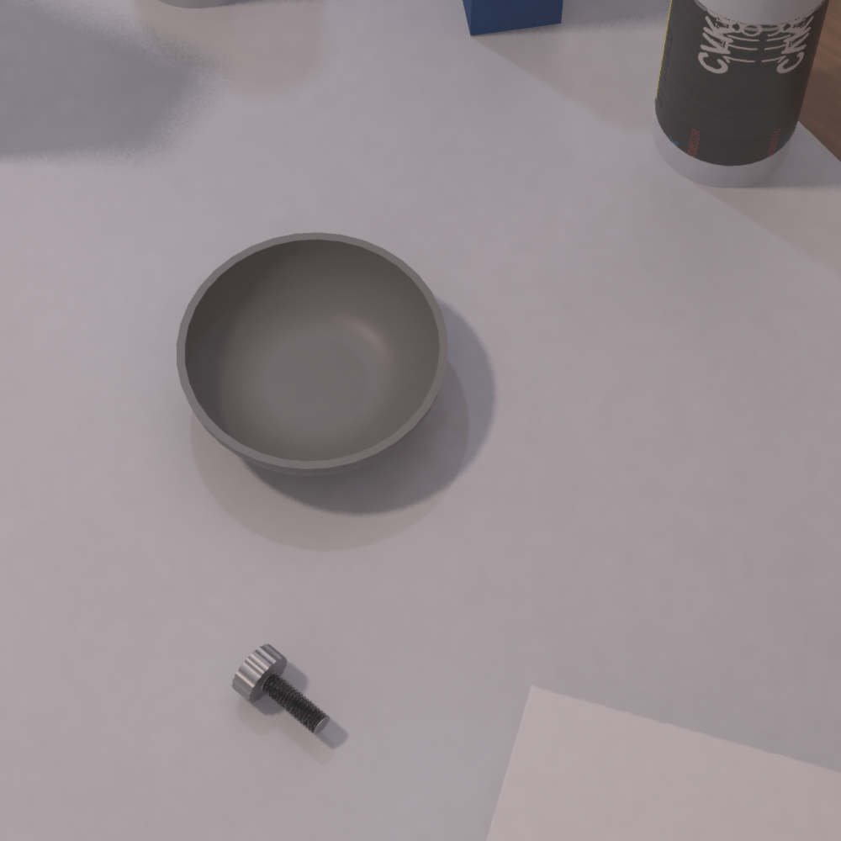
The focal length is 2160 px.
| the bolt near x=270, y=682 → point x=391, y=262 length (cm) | 16.0 |
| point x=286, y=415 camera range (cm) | 77.9 |
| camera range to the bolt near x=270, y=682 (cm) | 72.2 |
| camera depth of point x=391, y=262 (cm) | 77.8 |
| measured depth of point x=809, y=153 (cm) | 83.6 |
